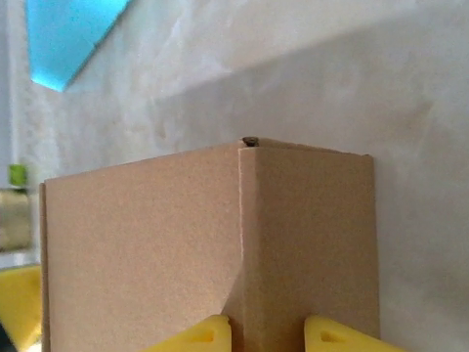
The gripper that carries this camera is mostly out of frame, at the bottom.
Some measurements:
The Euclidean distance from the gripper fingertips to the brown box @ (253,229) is 0.030 m.
